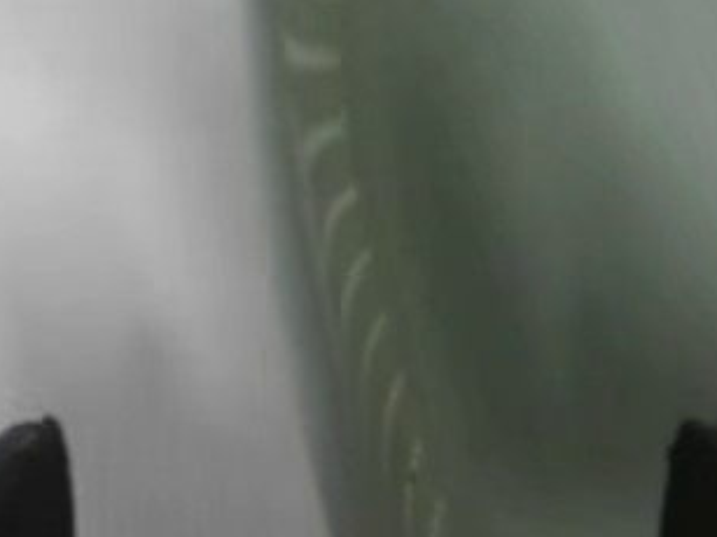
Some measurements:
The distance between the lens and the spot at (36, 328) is 179 mm.
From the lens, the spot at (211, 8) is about 179 mm away.
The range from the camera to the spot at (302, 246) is 187 mm.
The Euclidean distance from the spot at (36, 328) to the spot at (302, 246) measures 44 mm.
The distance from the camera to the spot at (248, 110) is 182 mm.
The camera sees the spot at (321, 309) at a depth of 189 mm.
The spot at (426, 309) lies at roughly 192 mm from the camera.
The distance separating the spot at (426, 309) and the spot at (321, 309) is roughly 18 mm.
